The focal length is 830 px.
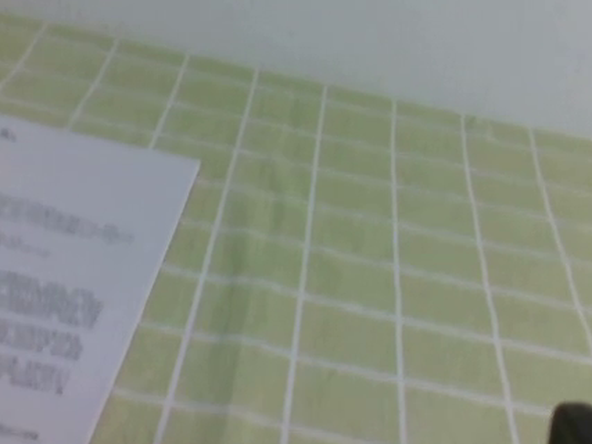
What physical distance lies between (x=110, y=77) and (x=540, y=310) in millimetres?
300

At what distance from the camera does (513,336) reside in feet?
1.343

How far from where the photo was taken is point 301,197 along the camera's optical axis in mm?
470

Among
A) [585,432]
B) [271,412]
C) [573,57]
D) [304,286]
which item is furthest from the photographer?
[573,57]

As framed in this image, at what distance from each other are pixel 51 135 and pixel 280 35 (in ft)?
0.606

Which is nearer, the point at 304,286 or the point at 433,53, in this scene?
the point at 304,286

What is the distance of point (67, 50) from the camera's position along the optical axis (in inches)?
21.74

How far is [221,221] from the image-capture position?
1.427 ft

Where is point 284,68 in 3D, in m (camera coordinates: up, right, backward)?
(0.108, -0.008, -0.589)

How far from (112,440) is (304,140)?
265 mm

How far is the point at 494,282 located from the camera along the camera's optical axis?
444 millimetres

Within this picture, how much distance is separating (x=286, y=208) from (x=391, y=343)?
0.109m

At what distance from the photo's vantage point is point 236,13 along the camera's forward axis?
22.33 inches

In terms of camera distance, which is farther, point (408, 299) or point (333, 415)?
point (408, 299)

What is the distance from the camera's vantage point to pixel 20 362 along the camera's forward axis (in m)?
0.326

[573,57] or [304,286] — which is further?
[573,57]

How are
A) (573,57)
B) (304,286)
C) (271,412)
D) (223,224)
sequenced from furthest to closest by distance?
(573,57)
(223,224)
(304,286)
(271,412)

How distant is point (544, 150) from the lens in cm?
57.9

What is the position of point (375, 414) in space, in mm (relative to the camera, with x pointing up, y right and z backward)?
(-80, 33, -346)

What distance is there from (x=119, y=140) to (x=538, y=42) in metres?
0.287

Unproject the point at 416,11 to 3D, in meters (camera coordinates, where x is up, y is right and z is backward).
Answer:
(0.139, 0.080, -0.560)

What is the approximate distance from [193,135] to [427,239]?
153mm

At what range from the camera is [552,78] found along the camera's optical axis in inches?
22.93
